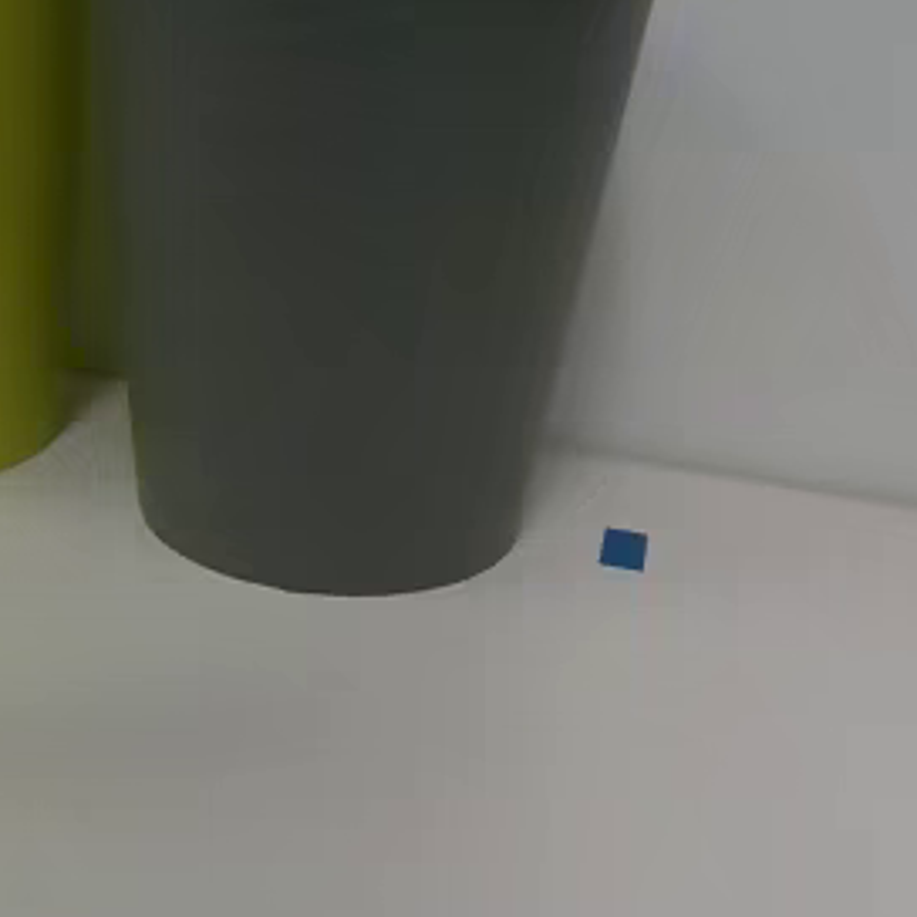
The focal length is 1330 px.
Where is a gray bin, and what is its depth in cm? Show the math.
Position in the image: (355, 241)
Edges: (118, 223), (571, 295)
Size in the image = sqrt((571 - 118)^2 + (295 - 223)^2) = 459 px
Real size: about 16.1 cm
Distance from the camera = focal length * real size / size in the image = 1330 * 16.1 / 459 = 46.7 cm
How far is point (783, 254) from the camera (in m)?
0.60
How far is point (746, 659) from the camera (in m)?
0.50
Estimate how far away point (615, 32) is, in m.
0.42
